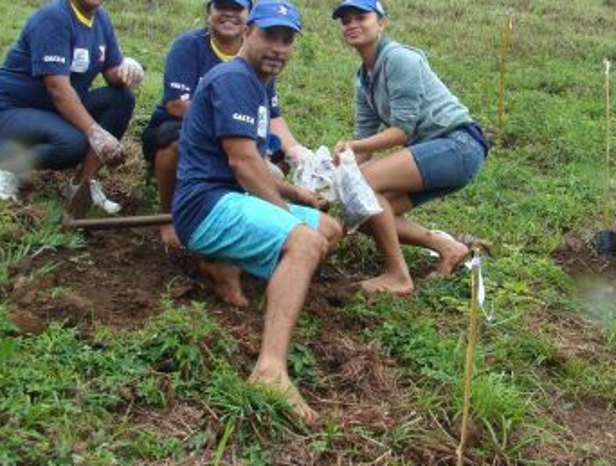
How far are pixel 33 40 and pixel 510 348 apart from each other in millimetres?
2701

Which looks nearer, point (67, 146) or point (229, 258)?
point (229, 258)

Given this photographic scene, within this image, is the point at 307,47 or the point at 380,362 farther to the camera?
the point at 307,47

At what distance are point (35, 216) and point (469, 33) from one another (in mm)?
7484

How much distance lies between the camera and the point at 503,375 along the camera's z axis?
3244mm

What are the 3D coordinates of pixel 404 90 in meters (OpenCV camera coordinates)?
(0.48, -0.71, 4.09)

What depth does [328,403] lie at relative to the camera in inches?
122

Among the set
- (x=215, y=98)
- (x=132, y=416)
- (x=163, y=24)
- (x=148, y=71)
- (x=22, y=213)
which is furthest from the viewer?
(x=163, y=24)

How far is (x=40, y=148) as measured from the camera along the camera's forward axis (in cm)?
427

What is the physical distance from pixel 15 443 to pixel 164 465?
442 mm

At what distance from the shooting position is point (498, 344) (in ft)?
11.7

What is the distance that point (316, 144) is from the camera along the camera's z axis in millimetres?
6168

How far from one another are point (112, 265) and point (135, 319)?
0.60 meters

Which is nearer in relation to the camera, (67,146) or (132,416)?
(132,416)

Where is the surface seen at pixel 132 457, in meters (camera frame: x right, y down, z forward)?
(-0.53, 0.69, 2.67)

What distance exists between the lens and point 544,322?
3.88 m

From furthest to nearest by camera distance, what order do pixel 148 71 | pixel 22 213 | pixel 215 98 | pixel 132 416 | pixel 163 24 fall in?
pixel 163 24, pixel 148 71, pixel 22 213, pixel 215 98, pixel 132 416

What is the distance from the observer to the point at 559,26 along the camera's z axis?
36.6ft

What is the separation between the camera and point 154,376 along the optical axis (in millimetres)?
3021

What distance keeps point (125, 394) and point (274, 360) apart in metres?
0.52

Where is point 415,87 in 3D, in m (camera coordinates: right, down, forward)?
(0.54, -0.73, 4.09)

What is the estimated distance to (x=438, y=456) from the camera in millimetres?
2903

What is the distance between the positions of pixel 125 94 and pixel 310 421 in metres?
2.51
